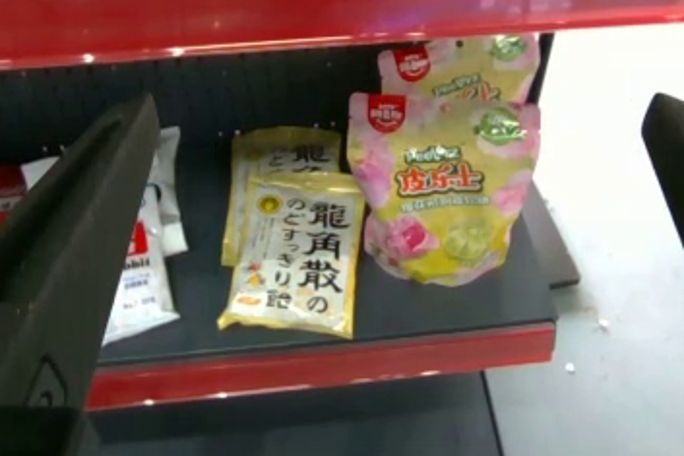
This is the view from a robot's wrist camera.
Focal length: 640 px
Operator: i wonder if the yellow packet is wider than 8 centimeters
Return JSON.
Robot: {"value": true}
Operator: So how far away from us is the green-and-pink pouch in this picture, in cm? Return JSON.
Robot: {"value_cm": 60.2}
